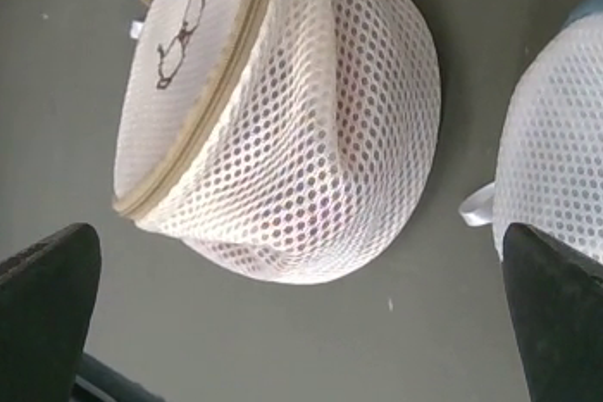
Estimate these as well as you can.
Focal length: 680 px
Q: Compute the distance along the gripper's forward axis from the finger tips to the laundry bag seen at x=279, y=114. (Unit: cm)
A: 8.8
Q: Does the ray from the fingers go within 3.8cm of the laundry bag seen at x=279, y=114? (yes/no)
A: no
